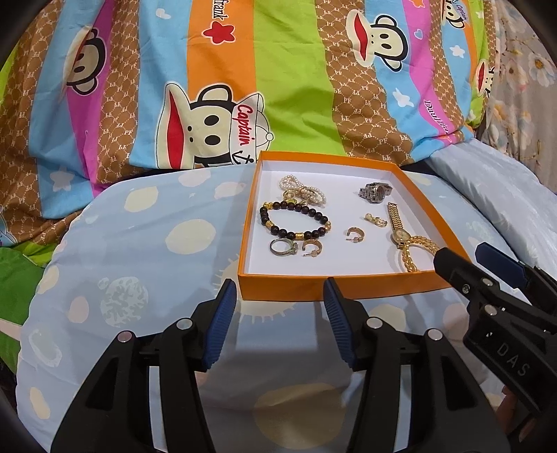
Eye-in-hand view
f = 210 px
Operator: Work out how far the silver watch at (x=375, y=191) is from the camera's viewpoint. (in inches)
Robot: 9.7 in
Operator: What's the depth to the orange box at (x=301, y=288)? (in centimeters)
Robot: 13.7 cm
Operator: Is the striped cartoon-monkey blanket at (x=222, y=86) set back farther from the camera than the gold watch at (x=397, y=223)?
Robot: yep
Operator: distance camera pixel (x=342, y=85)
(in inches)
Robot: 13.8 in
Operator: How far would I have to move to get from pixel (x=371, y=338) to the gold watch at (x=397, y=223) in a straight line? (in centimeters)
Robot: 18.9 cm
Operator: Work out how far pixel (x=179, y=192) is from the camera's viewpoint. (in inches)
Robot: 9.9 in
